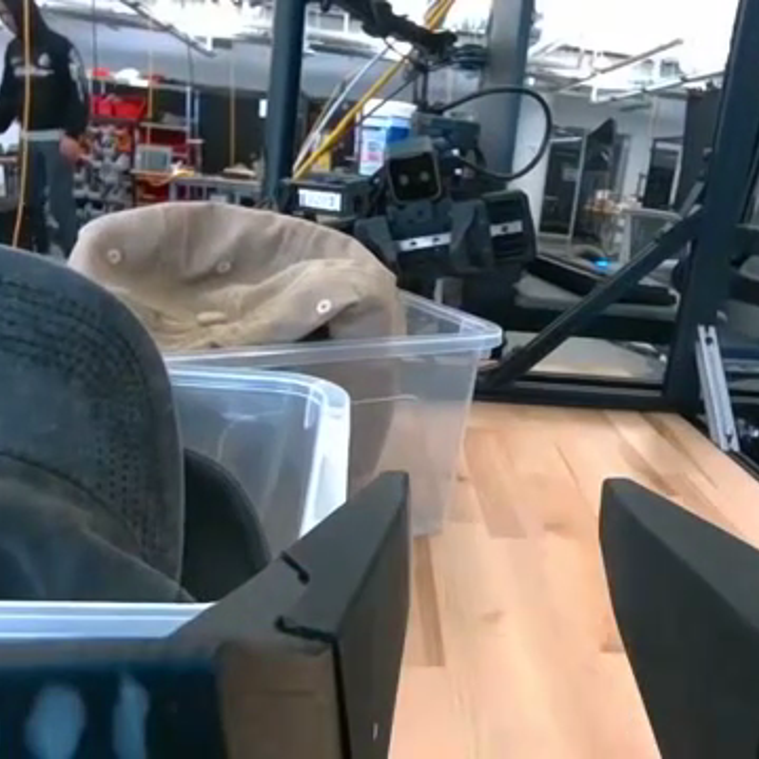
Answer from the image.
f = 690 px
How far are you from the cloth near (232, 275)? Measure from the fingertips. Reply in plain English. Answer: Distance is 36.8 cm.
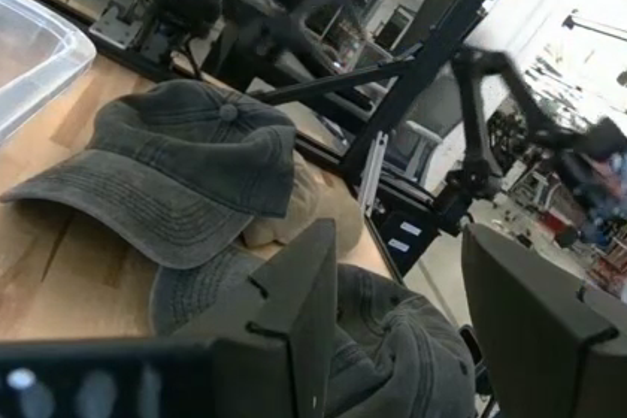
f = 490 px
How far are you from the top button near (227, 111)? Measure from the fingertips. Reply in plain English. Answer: Distance is 29.5 cm.
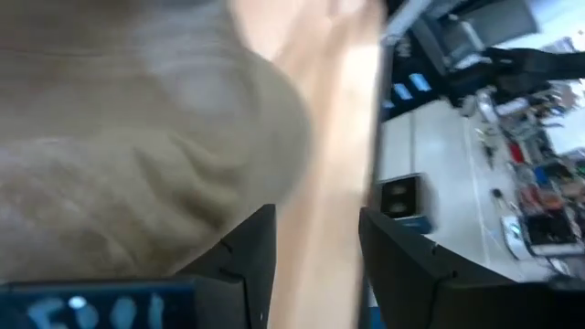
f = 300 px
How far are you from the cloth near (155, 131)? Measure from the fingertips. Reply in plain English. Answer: Distance is 10.5 cm.
